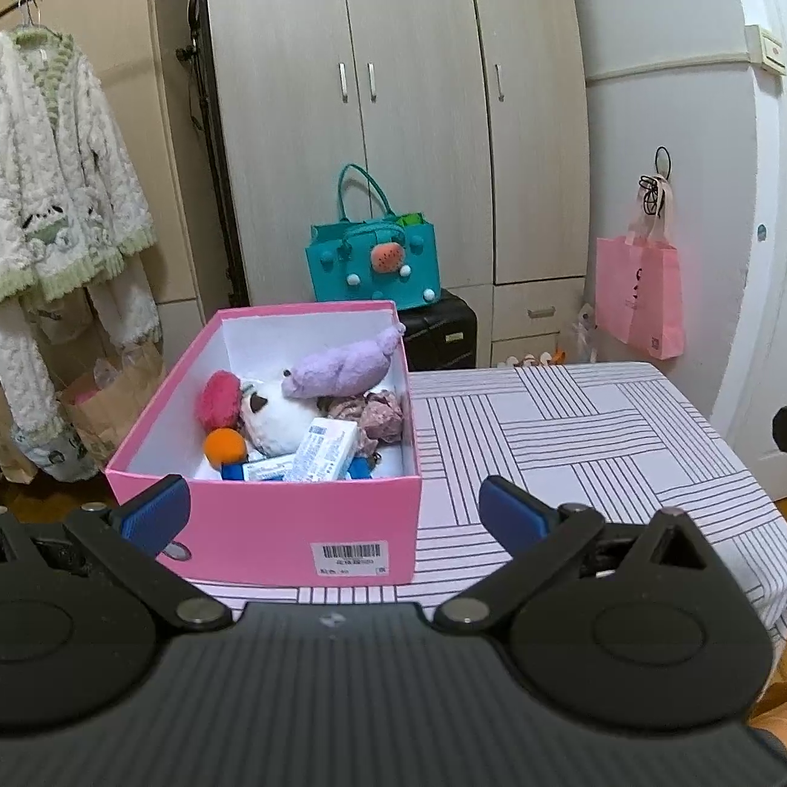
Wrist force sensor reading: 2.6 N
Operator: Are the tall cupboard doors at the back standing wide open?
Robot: No, the cupboard doors are closed.
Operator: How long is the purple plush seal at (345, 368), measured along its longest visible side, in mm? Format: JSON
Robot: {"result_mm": 106}
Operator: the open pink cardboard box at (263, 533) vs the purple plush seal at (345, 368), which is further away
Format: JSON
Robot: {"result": "purple plush seal"}
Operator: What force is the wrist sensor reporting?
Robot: The wrist sensor is reporting 2.6 N.
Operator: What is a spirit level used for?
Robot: A spirit level is used to check whether a surface is perfectly horizontal or vertical.
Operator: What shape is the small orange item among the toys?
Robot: It looks round, like a ball.
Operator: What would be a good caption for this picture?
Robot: Gripper facing a box of soft toys
